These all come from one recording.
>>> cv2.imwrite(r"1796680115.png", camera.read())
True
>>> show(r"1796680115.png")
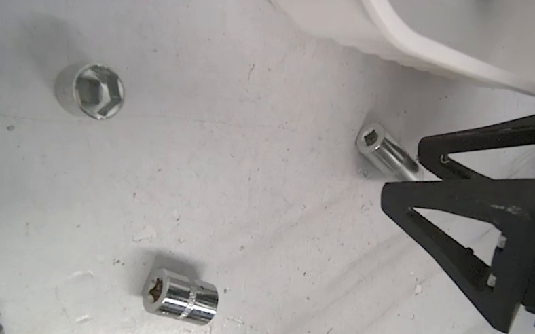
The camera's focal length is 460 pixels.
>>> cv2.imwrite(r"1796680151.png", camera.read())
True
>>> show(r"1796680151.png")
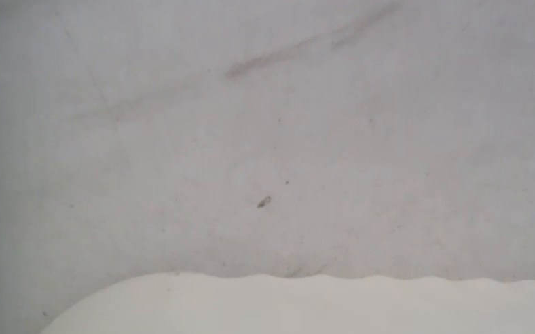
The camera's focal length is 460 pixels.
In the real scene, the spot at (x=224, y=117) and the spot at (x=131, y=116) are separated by 0.021 metres, point to point.
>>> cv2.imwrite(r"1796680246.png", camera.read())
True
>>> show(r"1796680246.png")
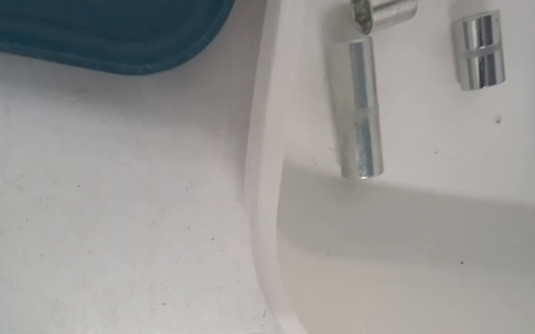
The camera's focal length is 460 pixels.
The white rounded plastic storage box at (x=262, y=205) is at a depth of 0.114 metres.
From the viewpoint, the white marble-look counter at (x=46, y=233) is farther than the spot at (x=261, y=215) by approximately 0.044 metres.
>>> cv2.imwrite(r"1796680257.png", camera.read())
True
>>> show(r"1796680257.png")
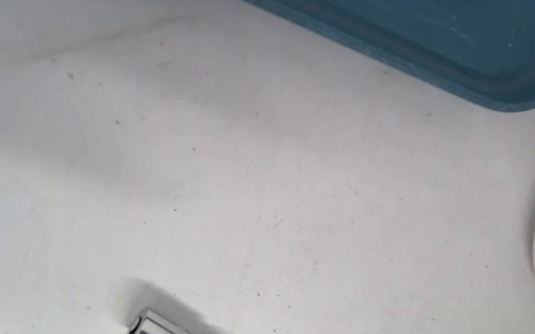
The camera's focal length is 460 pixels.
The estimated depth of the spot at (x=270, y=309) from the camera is 0.169 metres.
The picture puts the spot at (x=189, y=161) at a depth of 0.152 metres.
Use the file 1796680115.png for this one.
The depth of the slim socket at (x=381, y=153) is 0.248 metres.
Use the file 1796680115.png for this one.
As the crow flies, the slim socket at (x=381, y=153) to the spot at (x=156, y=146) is 0.127 metres.
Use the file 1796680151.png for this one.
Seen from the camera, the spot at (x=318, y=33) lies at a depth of 0.110 metres.
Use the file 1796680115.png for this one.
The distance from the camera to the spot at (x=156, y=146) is 0.173 metres.
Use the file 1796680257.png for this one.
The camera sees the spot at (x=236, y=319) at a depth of 0.166 metres.
